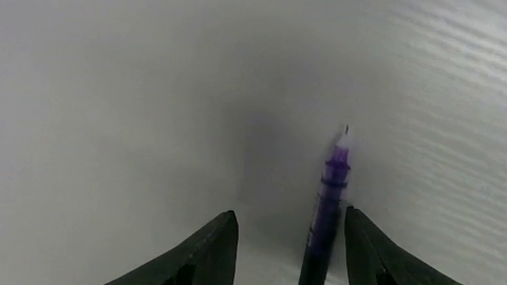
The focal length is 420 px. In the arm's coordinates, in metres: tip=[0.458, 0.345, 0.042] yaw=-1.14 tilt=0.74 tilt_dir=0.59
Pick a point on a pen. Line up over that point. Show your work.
Pen: pixel (335, 176)
Going straight down, the gripper lands at: (293, 213)
Offset right in the picture: about 0.016 m
Offset up in the picture: about 0.015 m
Picture right, in the arm's axes = (cos(yaw), sin(yaw)) = (cos(-1.14), sin(-1.14)) = (0.418, -0.909)
Picture up, in the arm's axes = (-sin(yaw), cos(yaw)) = (0.909, 0.418)
Move = offset right * picture right + offset up * picture up = 0.016 * (0.418, -0.909) + 0.015 * (0.909, 0.418) = (0.020, -0.008) m
New position = tip + move = (0.458, 0.345) + (0.020, -0.008) = (0.478, 0.337) m
Distance to move = sqrt(0.020^2 + (-0.008)^2) = 0.022 m
Lined up to begin with (within 0.02 m)? 0.022 >= 0.02, so no
